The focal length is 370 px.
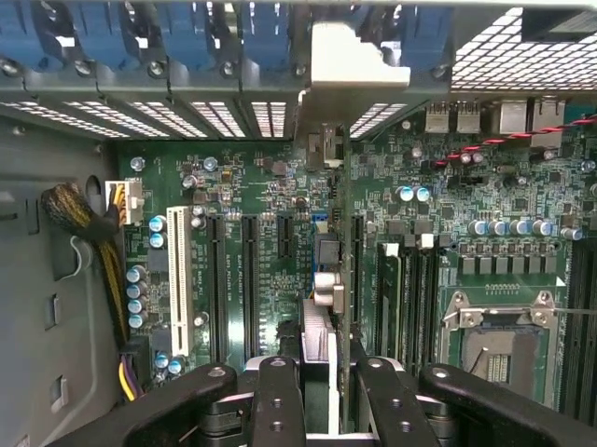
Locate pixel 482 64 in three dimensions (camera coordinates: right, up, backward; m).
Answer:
(0.073, 0.065, -0.143)

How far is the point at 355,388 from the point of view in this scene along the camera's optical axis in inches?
4.25

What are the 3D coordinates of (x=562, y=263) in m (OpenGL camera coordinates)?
(0.168, -0.022, -0.230)

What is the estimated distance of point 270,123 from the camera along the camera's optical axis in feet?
0.525

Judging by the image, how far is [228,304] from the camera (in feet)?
0.727

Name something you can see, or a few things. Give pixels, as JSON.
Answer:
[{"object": "gpu", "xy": [344, 232]}]

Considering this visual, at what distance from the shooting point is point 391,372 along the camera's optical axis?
10.4 cm

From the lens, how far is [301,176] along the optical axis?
8.55 inches

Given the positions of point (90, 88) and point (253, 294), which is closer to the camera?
point (90, 88)

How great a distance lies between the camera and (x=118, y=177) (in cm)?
21.2

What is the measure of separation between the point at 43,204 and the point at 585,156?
29.2 centimetres

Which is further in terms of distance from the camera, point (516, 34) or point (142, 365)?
point (142, 365)

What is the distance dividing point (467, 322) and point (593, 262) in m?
0.088

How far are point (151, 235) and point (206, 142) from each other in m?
0.062

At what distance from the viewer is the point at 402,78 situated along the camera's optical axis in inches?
3.50

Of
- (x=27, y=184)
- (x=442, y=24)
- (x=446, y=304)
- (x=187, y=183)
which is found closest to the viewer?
(x=442, y=24)

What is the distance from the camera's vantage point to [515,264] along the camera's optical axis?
221 millimetres

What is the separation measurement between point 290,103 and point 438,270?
6.01 inches
